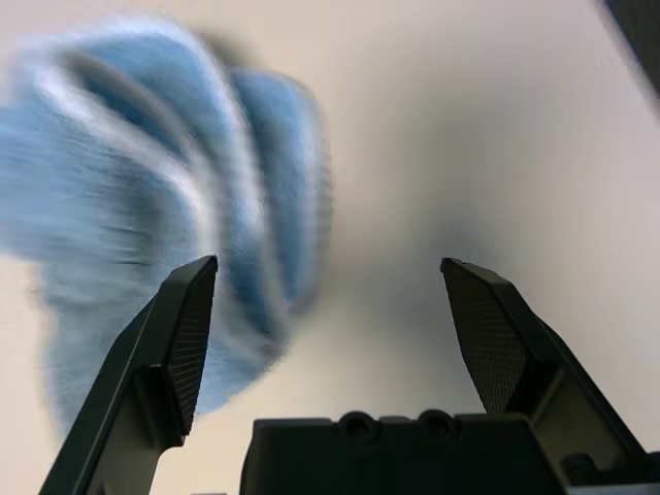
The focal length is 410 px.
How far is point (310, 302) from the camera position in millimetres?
190

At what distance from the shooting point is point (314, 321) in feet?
0.622

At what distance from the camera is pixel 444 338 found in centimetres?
17.9
